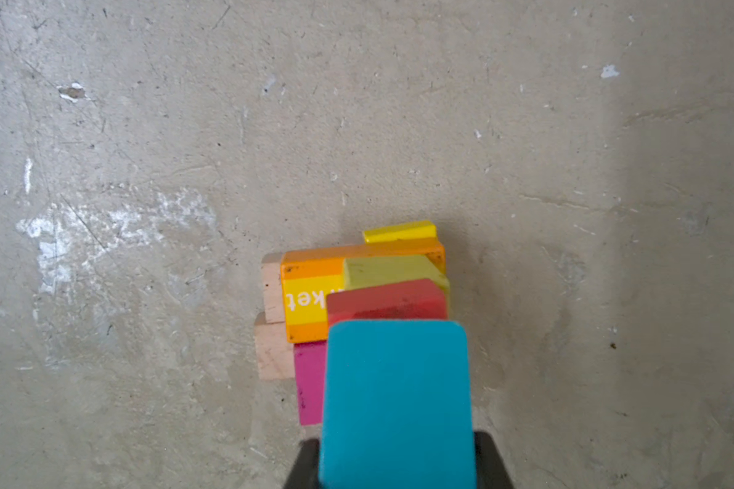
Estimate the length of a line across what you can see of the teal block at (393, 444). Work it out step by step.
Actual span ≈ 2.9 cm
Opposite edges: (321, 442), (473, 448)
Span in pixels = √((473 - 321)² + (448 - 442)²) = 152 px
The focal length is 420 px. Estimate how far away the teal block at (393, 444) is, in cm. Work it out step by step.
Depth = focal length × actual span / span in pixels = 420 × 2.9 / 152 = 8.0 cm
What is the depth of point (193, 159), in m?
0.171
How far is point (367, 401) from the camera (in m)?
0.083
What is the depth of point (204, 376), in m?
0.189
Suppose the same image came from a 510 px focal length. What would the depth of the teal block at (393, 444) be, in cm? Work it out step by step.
Depth = focal length × actual span / span in pixels = 510 × 2.9 / 152 = 9.7 cm
